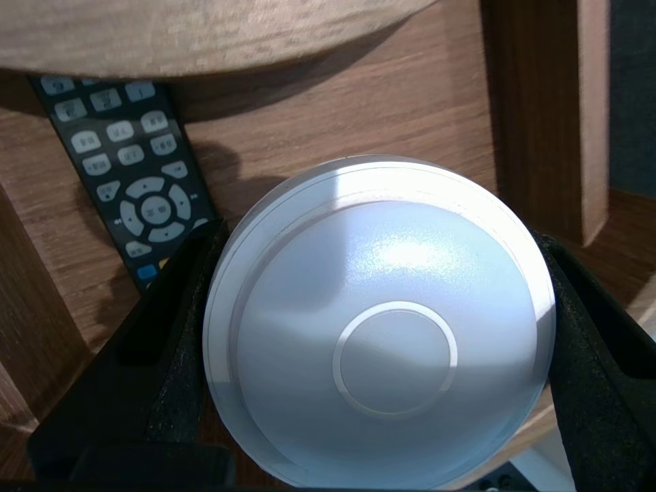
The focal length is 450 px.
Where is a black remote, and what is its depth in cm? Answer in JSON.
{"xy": [127, 171], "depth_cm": 19.5}
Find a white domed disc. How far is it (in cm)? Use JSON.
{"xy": [380, 322], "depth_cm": 8.6}
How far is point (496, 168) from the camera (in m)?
0.26
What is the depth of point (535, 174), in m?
0.23
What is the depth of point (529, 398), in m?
0.09
